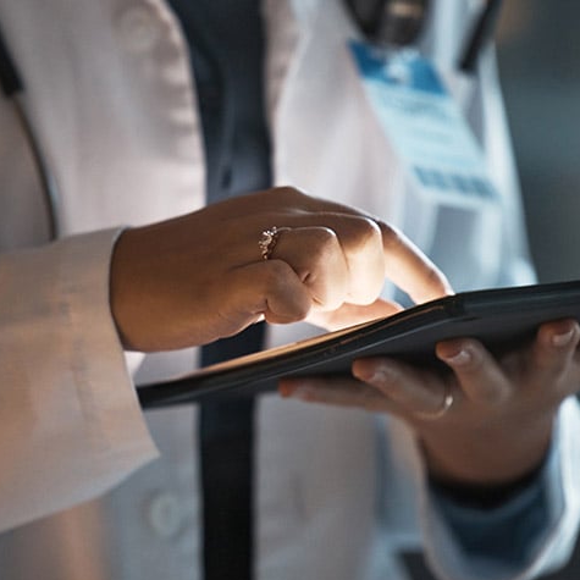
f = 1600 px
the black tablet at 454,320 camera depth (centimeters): 53
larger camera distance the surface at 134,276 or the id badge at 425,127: id badge at 425,127
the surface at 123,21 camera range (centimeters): 72
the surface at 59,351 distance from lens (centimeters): 60
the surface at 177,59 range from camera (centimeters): 72
